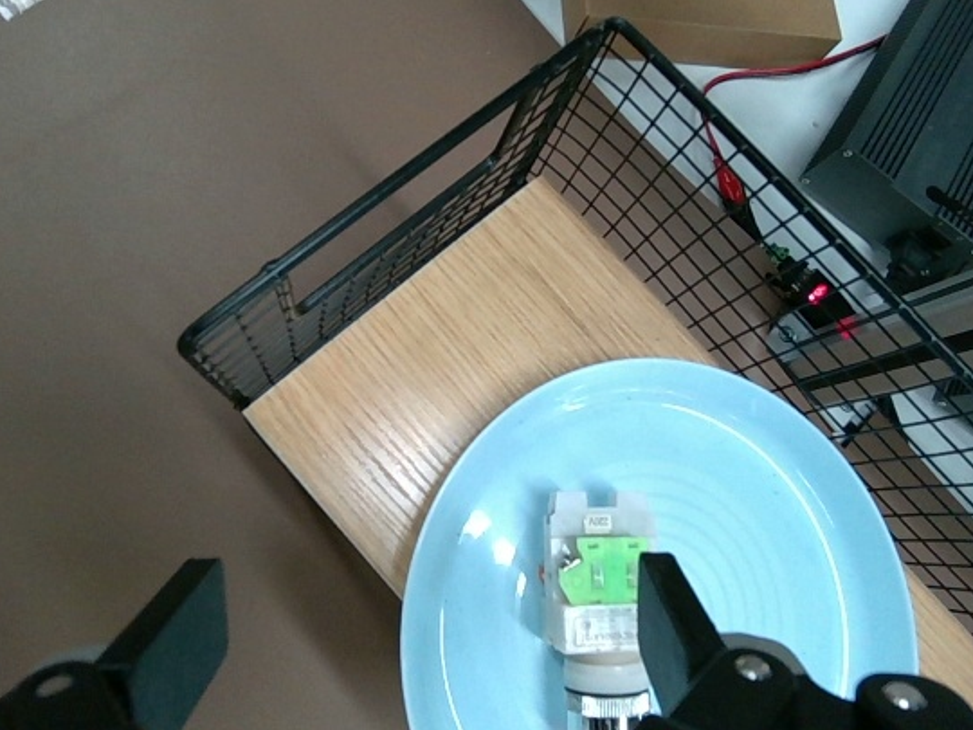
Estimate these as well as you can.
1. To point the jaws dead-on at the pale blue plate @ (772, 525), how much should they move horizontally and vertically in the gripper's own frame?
It's 122 millimetres to the right and 30 millimetres down in the gripper's frame.
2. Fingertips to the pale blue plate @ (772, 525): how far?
160 millimetres in a straight line.
